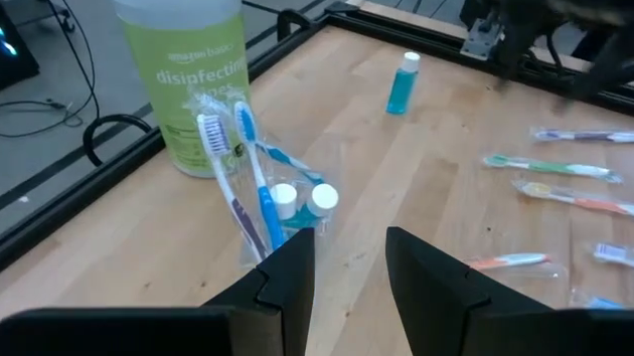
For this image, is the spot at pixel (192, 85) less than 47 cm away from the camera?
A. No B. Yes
B
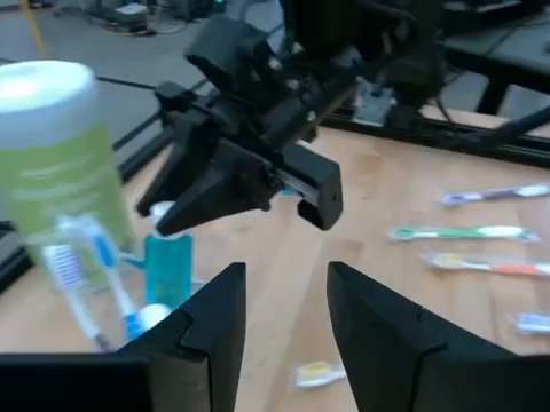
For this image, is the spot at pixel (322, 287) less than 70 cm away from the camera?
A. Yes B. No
A
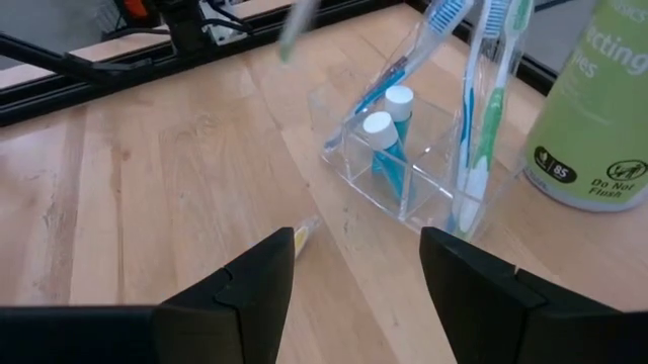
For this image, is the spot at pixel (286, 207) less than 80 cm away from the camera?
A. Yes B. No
A
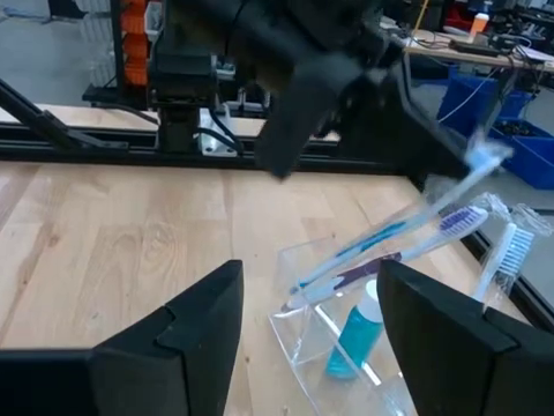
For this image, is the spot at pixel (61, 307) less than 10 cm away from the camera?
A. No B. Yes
A
